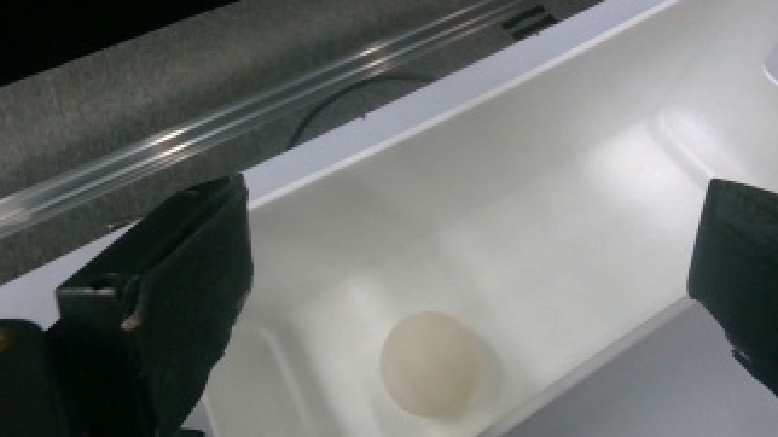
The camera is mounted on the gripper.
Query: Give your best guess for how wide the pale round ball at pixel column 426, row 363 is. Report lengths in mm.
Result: 42
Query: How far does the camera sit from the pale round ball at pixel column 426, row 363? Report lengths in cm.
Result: 23.0
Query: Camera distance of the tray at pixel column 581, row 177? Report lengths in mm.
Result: 275
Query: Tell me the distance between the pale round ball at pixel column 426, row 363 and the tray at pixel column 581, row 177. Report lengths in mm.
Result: 124
